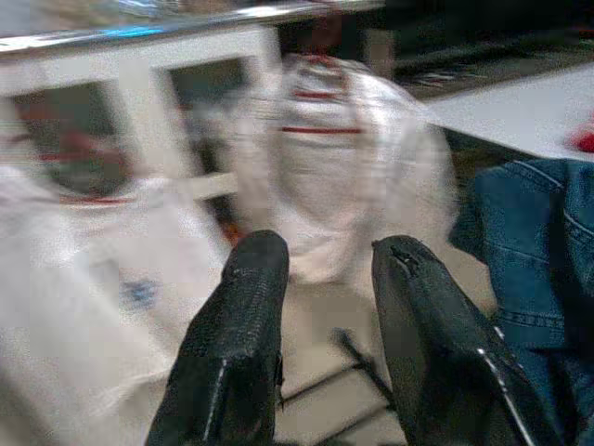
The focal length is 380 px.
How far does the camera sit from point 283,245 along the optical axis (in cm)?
9.1

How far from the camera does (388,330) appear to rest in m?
0.09

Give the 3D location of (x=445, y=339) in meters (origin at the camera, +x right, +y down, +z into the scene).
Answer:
(0.023, 0.019, 0.061)

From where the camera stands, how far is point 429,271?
74 mm

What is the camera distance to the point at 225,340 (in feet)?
0.20

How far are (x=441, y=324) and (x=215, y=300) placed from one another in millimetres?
39

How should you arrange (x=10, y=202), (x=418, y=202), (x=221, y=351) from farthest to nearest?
(x=418, y=202) > (x=10, y=202) > (x=221, y=351)

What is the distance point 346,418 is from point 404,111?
0.64 metres

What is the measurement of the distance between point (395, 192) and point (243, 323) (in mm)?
576

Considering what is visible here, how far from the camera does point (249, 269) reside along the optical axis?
0.245 feet

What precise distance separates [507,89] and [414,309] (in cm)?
91.0

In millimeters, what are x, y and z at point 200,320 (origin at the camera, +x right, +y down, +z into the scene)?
(-18, 17, 66)

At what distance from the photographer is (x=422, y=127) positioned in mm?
559

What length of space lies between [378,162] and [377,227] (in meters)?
0.11

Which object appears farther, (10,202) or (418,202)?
(418,202)

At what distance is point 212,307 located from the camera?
68mm

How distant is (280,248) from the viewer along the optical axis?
0.09 meters

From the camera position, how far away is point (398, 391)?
79mm

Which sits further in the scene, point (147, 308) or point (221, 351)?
point (147, 308)

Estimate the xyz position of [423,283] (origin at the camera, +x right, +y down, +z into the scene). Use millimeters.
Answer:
(23, 12, 71)

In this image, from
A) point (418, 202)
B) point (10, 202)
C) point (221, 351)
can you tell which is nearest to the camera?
point (221, 351)

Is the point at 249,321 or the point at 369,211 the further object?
the point at 369,211
